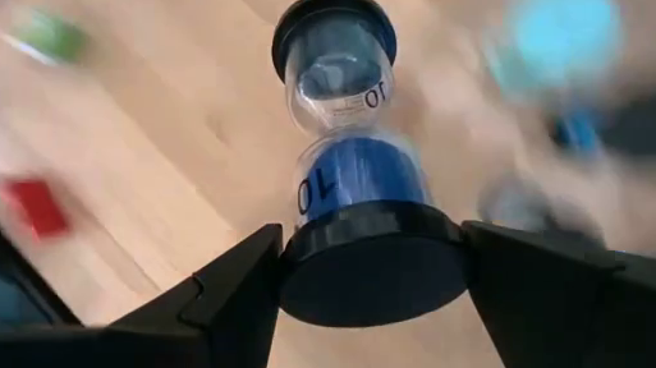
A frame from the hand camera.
Operator: Which has the lower depth value, the point at (246, 304) or the point at (56, 210)?
Robot: The point at (246, 304).
Operator: The point at (468, 157) and the point at (106, 99): which one is nearer to the camera?
Robot: The point at (468, 157).
Operator: Need the closer of the point at (376, 9) and the point at (420, 337) to the camera.
Robot: The point at (376, 9).
Operator: Give me the range from the camera to the point at (500, 210).
Robot: About 11.4 in.
Operator: How far are the point at (468, 157) and the point at (106, 99) from each other?
Robot: About 12.3 in.
Operator: Could you work out the distance between the point at (420, 337) and the point at (376, 9)?
Robot: About 9.9 in.
